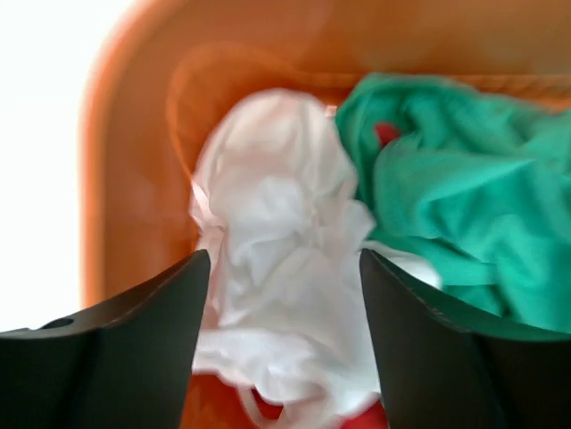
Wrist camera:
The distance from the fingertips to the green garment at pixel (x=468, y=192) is 9.0 centimeters.
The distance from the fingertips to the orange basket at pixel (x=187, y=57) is 10.6 centimeters.
